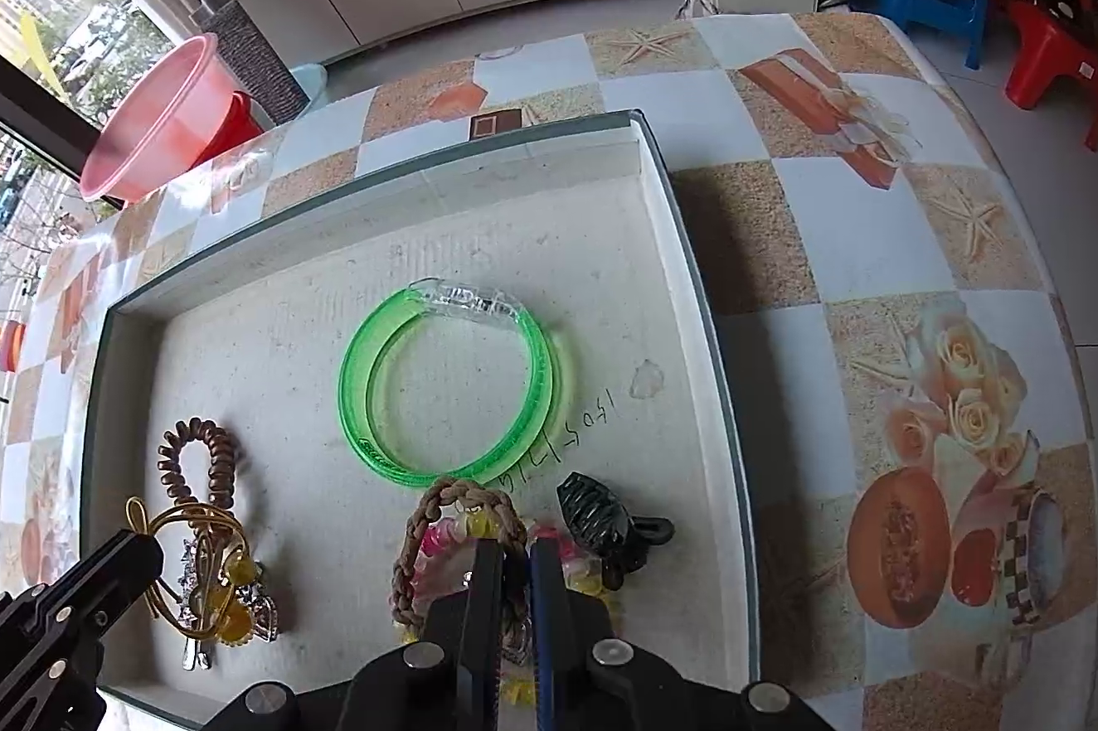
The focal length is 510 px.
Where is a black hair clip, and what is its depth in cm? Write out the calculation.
Position in the image: (600, 525)
Edges: (565, 480), (645, 562)
Span in pixels = sqrt((645 - 565)^2 + (562 - 480)^2) = 115 px
Physical span ≈ 3.5 cm
Distance = focal length * physical span / span in pixels = 510 * 3.5 / 115 = 15.5 cm
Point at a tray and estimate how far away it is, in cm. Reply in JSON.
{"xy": [564, 219], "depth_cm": 18.7}
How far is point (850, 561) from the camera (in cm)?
13.5
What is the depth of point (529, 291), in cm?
18.3
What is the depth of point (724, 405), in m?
0.128
